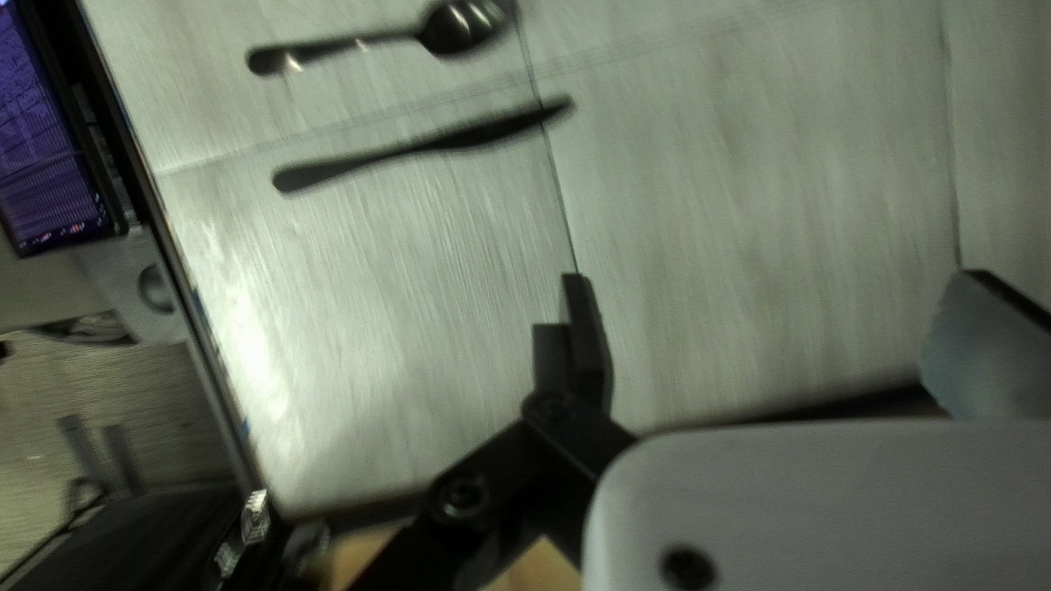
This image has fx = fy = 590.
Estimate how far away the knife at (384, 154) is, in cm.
48.4
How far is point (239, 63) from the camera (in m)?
0.458
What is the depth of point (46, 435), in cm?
157.0
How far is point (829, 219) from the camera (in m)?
0.494
